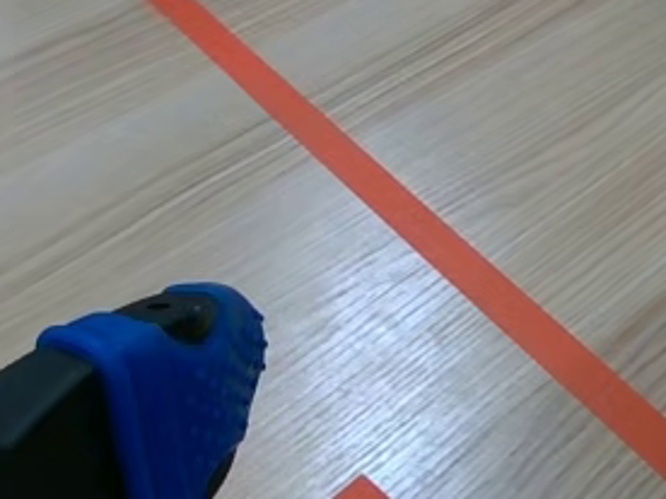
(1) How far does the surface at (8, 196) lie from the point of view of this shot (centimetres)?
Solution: 46.5 cm
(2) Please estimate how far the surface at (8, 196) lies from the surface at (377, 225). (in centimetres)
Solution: 17.2 cm
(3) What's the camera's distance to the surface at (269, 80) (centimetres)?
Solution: 50.0 cm
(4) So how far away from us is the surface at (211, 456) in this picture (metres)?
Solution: 0.115 m
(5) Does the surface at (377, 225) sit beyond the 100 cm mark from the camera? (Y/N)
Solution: N
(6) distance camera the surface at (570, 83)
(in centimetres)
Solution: 47.9 cm
